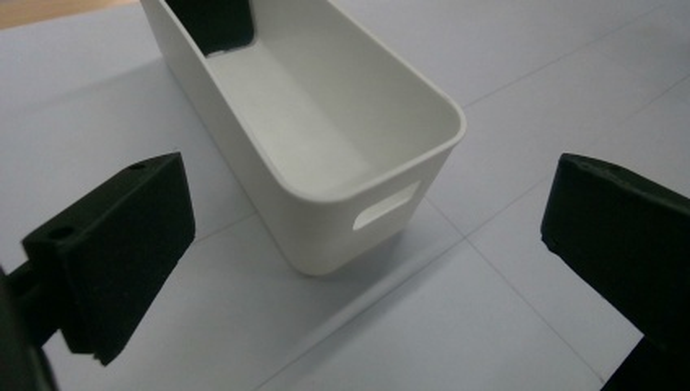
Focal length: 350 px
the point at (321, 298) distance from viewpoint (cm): 20.7
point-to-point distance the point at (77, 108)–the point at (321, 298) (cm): 24.5
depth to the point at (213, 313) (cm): 19.6
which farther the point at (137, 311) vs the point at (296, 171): point at (296, 171)
